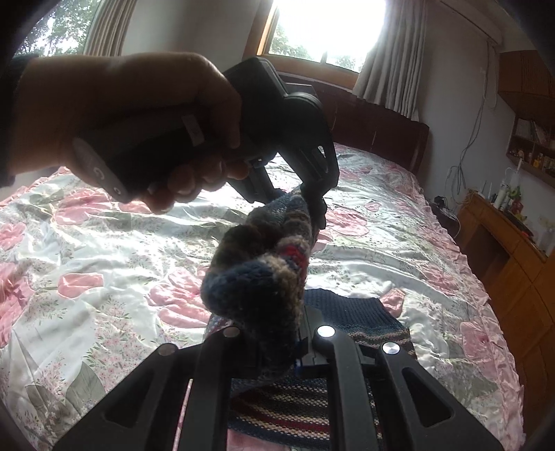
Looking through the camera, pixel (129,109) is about 7.1cm away.
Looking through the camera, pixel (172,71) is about 7.2cm away.
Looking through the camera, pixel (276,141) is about 16.3cm away.
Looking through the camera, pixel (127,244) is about 37.4cm away.
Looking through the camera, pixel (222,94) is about 10.5cm away.
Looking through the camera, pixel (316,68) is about 138.0cm away.
